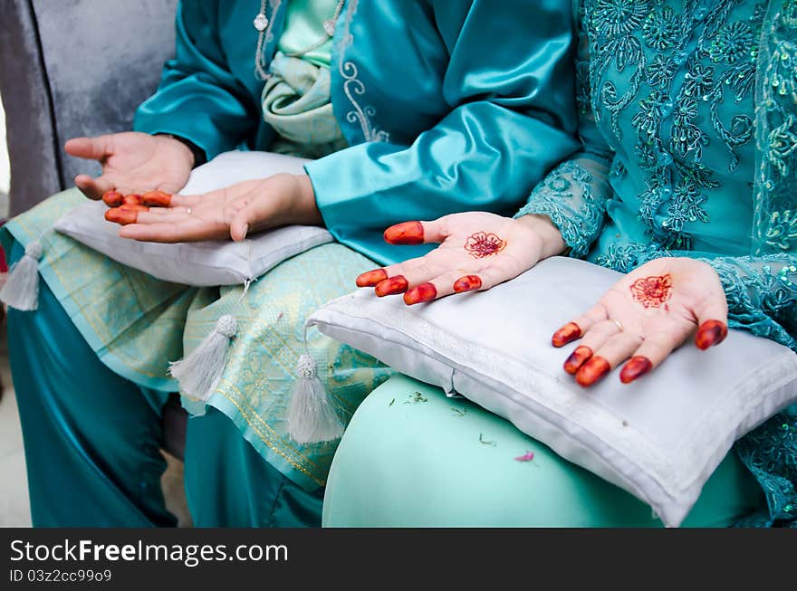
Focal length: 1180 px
What would you say the width of the gray tassel located at [312, 407] is? (Unit: centimeters) A rough figure will do. Leave out the unit. -> 4
I'd like the distance from the camera to the gray tassel located at [312, 407]. (Unit: centimeters) A rough figure will do. Leave out the unit. -> 116
